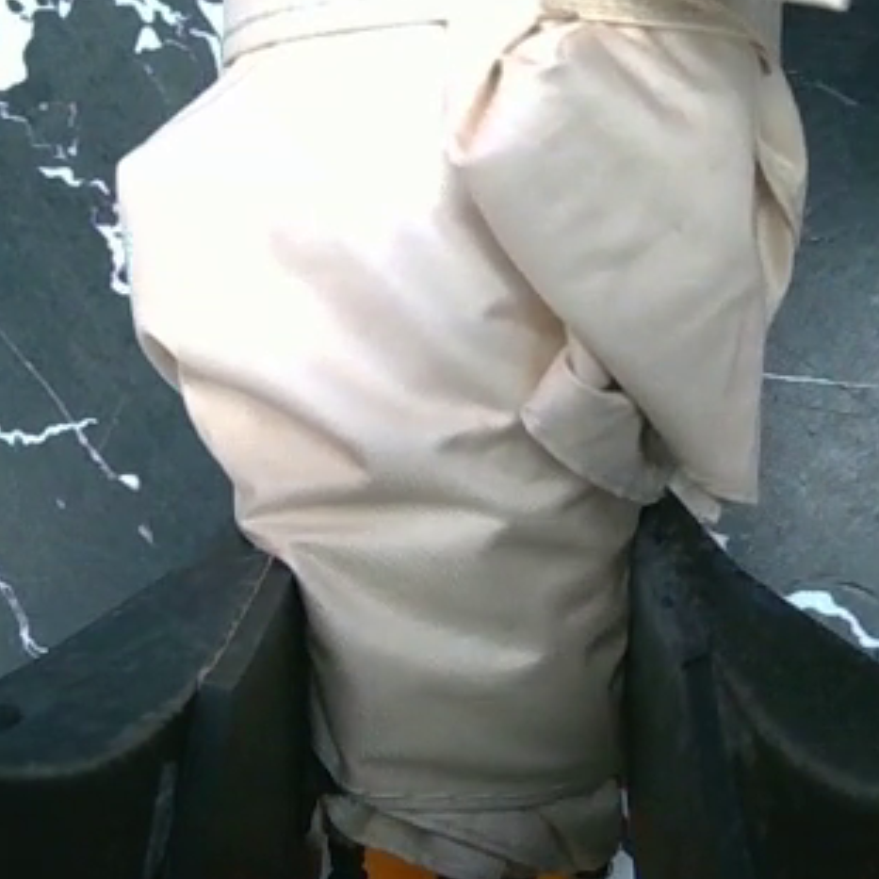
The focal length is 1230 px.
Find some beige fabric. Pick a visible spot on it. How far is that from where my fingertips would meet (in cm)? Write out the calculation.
Where the fingertips would meet: at (476, 496), depth ≈ 14.9 cm
Beige fabric: at (462, 204), depth ≈ 10.3 cm
Forward = object depth - fingertip depth = 10.3 - 14.9 = -4.6 cm
Right of the fingertips ≈ 0.0 cm
Down from the fingertips ≈ -3.0 cm
Straight-line distance = √(forward² + right² + down²) = √((-4.6)² + 0.0² + (-3.0)²) = 5.5 cm
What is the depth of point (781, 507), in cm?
15.6
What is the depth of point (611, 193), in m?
0.10
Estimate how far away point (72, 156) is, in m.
0.16
